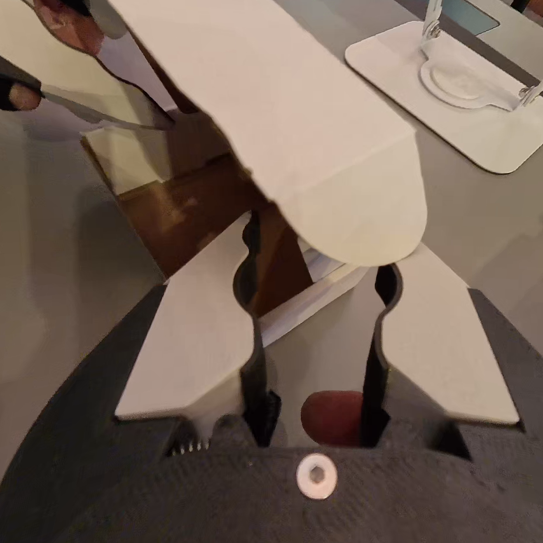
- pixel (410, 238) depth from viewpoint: 9 centimetres
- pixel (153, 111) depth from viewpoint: 18 centimetres
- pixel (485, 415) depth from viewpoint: 6 centimetres
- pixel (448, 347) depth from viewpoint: 7 centimetres
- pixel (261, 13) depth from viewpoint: 11 centimetres
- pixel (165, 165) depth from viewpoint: 20 centimetres
